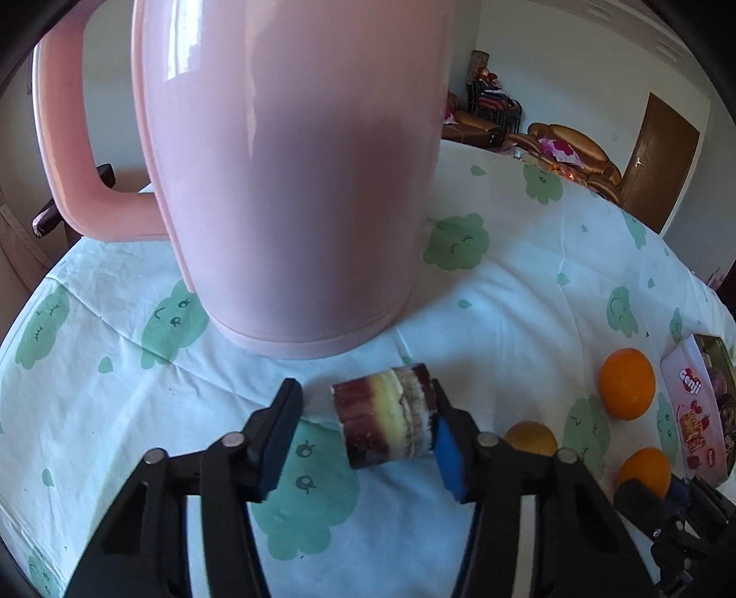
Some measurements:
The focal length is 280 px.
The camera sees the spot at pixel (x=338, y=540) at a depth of 8 cm.
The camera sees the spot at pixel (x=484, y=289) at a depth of 17 cm.
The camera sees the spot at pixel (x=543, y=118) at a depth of 253 cm.
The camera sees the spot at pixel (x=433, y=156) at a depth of 10 cm.
